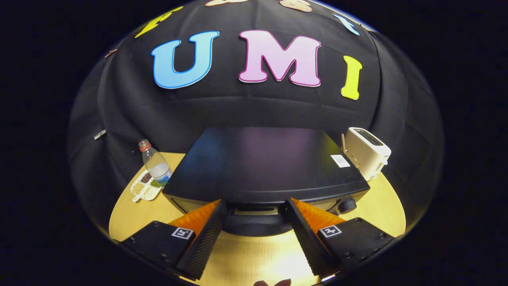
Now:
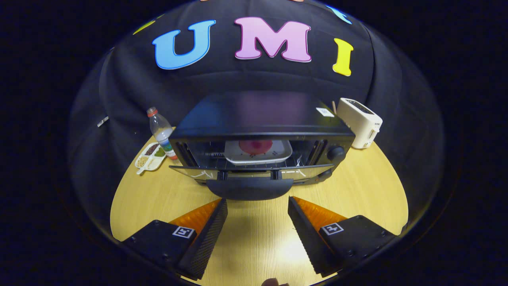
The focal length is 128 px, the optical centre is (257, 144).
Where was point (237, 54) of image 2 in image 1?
[241, 76]
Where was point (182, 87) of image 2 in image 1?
[178, 111]
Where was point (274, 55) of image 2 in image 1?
[282, 79]
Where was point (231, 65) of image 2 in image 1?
[235, 89]
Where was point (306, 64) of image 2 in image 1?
[314, 89]
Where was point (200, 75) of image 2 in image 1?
[198, 99]
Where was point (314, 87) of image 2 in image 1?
[322, 115]
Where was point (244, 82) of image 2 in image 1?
[247, 110]
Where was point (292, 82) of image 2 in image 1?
[300, 110]
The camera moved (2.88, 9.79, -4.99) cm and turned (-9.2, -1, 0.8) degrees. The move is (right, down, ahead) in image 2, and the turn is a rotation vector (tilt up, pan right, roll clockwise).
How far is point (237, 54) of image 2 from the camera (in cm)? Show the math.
In image 1: (241, 76)
Lens distortion: too large to triangulate
Estimated depth ≈ 45.6 cm
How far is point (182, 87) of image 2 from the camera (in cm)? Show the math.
In image 1: (178, 111)
Lens distortion: too large to triangulate
Estimated depth ≈ 53.8 cm
